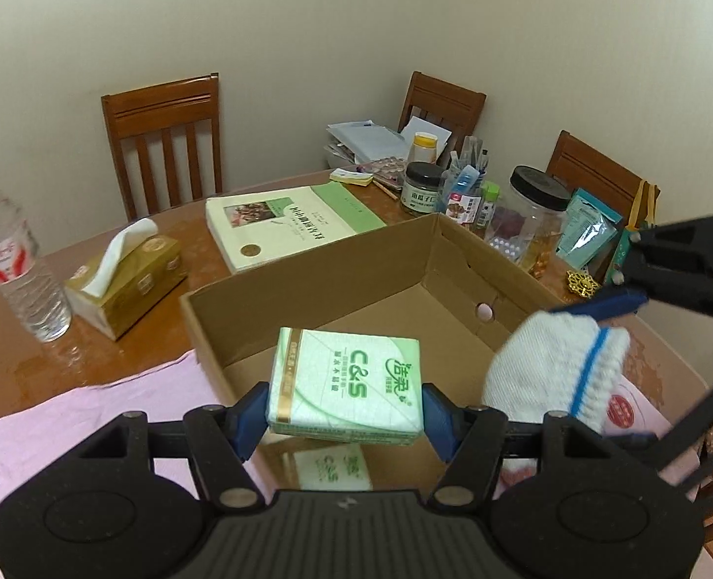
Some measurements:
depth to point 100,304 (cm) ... 31
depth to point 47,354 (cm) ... 31
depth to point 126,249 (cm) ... 36
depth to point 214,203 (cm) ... 52
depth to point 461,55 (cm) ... 119
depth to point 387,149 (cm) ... 120
